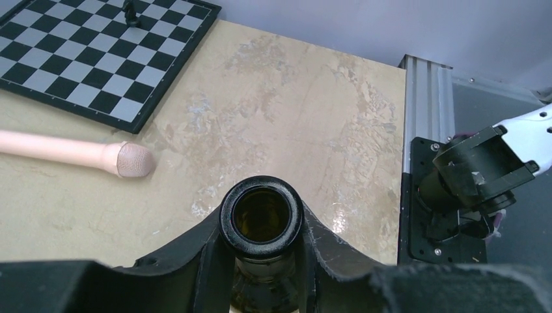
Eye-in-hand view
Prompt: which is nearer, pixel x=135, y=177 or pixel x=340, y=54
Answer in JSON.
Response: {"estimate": "pixel x=135, y=177"}

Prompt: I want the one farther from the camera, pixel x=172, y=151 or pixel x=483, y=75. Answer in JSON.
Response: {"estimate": "pixel x=483, y=75"}

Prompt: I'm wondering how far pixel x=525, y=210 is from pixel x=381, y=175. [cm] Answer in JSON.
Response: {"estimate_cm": 22.9}

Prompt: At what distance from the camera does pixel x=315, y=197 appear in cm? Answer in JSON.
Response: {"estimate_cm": 41.1}

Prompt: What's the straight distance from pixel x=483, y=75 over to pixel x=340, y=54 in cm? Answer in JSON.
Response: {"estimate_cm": 29.3}

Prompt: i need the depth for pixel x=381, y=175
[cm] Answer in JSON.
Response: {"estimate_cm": 44.0}

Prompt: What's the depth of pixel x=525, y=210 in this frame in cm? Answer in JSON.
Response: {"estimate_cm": 43.1}

